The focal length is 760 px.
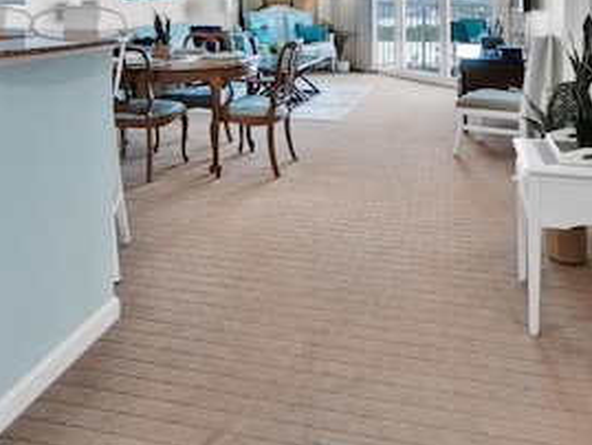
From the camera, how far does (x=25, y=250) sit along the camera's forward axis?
7.20 feet

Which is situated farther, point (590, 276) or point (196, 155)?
point (196, 155)

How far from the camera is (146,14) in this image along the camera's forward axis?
345 inches

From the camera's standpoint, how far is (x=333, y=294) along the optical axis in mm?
3103

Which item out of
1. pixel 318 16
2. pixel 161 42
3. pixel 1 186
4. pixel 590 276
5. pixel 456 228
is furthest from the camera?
pixel 318 16

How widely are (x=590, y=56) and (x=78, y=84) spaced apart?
6.48 ft

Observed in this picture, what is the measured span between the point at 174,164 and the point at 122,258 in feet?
6.66

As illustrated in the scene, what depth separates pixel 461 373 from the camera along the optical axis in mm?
2456

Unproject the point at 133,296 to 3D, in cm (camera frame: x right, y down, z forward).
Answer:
(-64, 28, 308)

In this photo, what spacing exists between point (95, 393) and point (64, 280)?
1.19 ft

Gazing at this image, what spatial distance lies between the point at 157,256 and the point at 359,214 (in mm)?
1206

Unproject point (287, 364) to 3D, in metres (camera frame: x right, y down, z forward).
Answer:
(-0.03, 0.45, 2.53)

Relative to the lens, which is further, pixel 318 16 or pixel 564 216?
pixel 318 16

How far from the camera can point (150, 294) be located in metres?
3.10

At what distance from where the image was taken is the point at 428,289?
3.13m

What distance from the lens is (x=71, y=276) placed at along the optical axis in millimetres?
2492

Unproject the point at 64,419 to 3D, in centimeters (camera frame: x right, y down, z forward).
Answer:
(-64, 54, 222)

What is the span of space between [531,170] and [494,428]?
0.87m

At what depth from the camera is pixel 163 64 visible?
4821mm

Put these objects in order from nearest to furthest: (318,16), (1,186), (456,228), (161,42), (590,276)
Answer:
(1,186) → (590,276) → (456,228) → (161,42) → (318,16)

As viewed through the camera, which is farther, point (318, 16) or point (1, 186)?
point (318, 16)

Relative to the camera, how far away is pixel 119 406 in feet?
7.48

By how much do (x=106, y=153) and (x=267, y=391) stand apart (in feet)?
3.27
